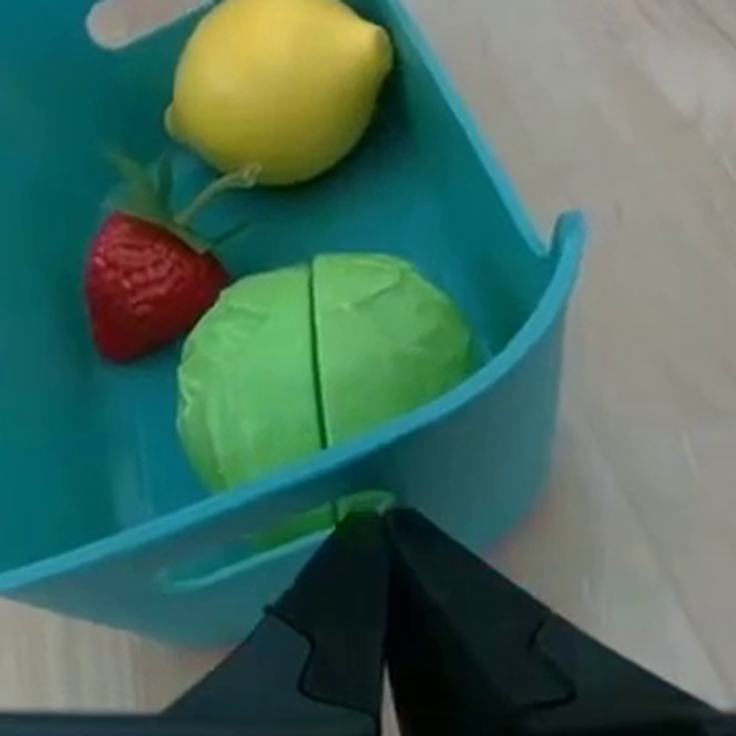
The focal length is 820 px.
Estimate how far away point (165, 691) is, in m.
0.150
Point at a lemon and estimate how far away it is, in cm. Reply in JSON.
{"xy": [286, 59], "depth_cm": 17.3}
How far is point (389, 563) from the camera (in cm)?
8.7
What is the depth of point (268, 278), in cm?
14.5
